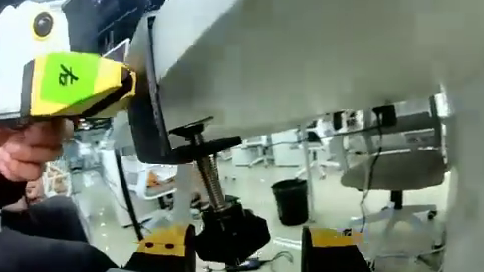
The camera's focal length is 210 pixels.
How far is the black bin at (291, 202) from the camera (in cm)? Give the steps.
Actual size ≈ 22.3 cm
Edges: (275, 205), (307, 200)
Apparent size = √((307 - 275)² + (205 - 200)²) = 32 px
Depth = focal length · actual size / apparent size = 210 · 22.3 / 32 = 146.3 cm
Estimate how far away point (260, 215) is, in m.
1.637
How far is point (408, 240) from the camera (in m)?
0.720
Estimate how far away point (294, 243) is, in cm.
110.0
